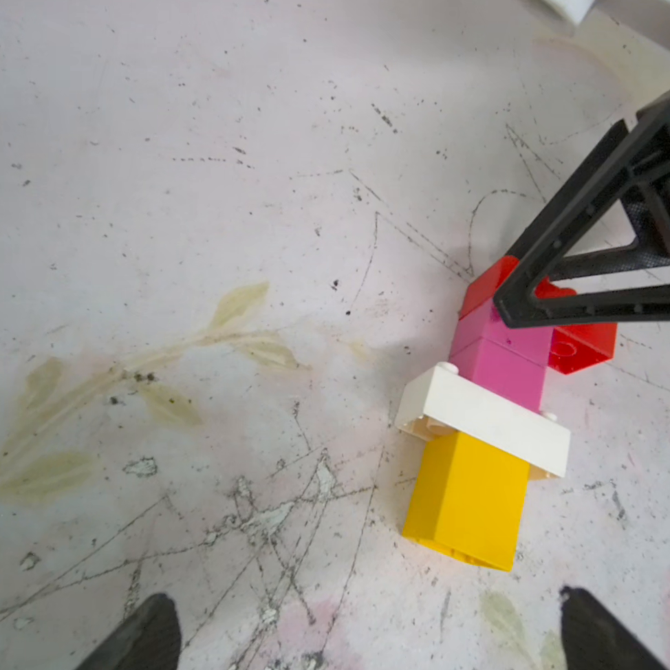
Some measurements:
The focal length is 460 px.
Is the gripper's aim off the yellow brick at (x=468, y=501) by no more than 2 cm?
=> no
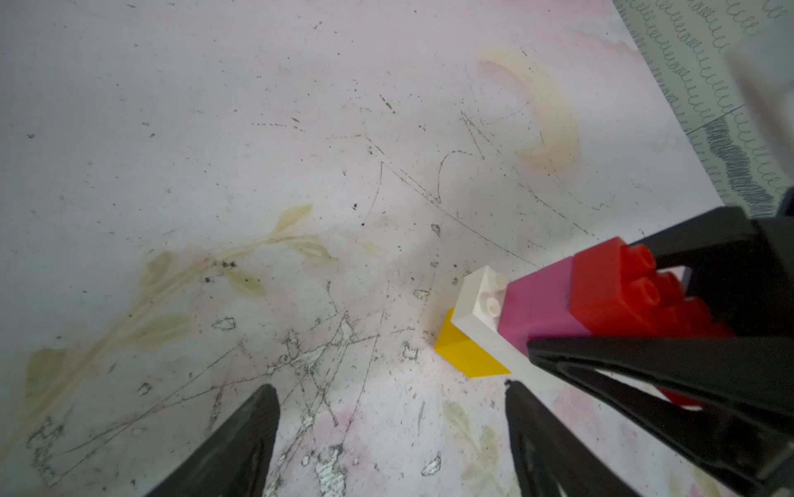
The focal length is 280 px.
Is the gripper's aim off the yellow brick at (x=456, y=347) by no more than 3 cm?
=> no
